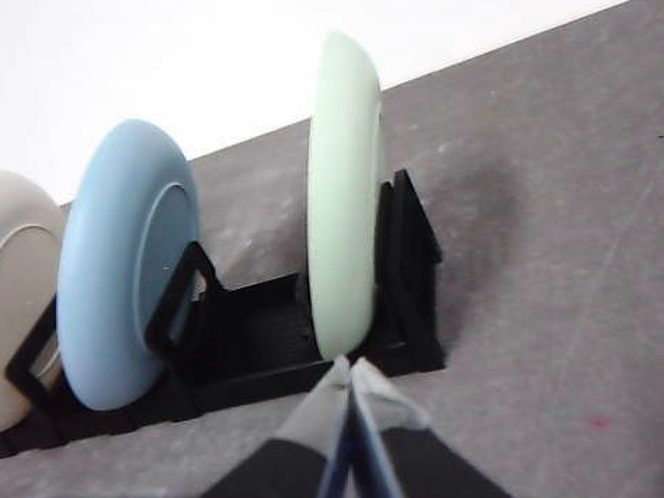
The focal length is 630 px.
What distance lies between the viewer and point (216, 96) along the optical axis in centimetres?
82.0

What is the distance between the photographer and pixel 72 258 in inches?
13.62

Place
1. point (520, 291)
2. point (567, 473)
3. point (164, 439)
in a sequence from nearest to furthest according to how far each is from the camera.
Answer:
1. point (567, 473)
2. point (520, 291)
3. point (164, 439)

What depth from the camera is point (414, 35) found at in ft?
2.44

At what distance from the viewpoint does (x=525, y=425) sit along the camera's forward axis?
33.0cm

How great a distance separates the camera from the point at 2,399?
1.478 feet

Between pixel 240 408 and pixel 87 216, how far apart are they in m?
0.17

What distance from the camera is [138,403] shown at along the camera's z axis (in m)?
0.45

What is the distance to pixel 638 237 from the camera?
0.40 meters

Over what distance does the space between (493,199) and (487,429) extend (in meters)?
0.22

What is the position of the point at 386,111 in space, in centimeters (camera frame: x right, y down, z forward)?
(6.2, -15.7, 72.0)

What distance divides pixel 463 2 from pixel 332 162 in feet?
1.63

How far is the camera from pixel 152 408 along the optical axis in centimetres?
45.0

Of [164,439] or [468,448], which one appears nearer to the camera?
[468,448]

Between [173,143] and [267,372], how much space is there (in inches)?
6.72

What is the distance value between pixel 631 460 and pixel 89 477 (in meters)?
0.35

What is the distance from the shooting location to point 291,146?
29.98 inches

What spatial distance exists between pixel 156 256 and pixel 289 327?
116 mm

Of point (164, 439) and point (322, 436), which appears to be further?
point (164, 439)

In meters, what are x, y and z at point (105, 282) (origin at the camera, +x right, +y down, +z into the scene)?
(-0.126, 0.019, 0.359)

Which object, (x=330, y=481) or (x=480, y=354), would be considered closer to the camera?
(x=330, y=481)

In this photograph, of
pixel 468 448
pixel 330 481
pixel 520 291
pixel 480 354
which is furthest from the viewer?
pixel 520 291

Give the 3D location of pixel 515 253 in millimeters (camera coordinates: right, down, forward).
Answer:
(129, 3, 439)
